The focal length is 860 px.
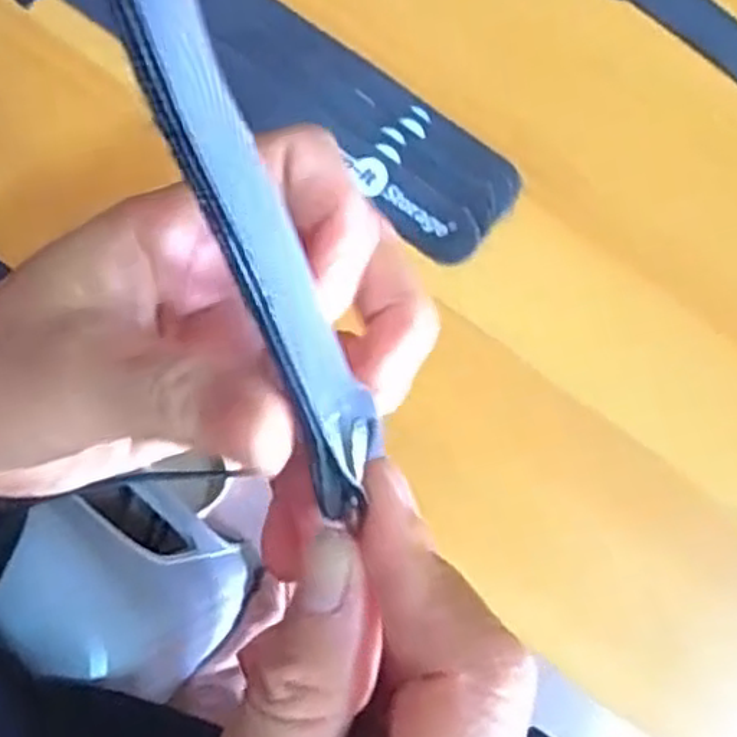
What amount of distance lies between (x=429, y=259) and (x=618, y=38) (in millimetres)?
111

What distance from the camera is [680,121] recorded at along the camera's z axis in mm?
306

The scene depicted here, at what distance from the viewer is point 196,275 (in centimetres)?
19.6

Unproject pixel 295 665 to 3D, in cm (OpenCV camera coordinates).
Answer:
(-1.3, 5.3, 16.0)

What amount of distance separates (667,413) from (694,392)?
12 mm

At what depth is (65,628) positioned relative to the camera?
48.1 centimetres

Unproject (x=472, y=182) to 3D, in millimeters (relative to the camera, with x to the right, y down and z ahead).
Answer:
(36, -65, 290)

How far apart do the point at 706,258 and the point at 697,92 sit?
62 millimetres

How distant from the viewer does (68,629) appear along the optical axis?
482 millimetres

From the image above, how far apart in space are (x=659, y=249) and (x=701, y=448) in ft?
0.23

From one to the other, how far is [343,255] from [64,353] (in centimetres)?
6.2

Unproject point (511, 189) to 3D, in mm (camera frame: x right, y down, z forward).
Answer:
(49, -63, 292)

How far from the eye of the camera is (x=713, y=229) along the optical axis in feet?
0.99

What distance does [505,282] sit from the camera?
296 millimetres

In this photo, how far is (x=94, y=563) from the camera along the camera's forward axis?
517mm

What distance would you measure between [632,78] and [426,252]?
0.10 m

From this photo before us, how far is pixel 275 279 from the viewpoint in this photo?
0.15m

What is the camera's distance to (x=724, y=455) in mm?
289
